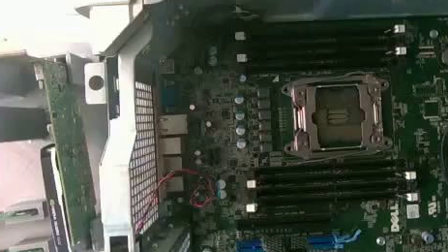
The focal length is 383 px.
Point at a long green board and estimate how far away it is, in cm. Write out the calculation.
Position in the image: (63, 163)
Opposite edges: (57, 60), (86, 249)
Apparent size = sqrt((86 - 57)^2 + (249 - 60)^2) = 191 px
Actual size: about 16.2 cm
Distance from the camera = focal length * actual size / apparent size = 383 * 16.2 / 191 = 32.5 cm
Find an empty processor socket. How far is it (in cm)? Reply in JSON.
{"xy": [337, 113], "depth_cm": 35.9}
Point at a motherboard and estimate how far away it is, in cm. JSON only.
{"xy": [247, 113], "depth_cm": 35.8}
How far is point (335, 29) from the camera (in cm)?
36.1
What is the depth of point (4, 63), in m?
0.35
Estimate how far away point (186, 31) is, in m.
0.36
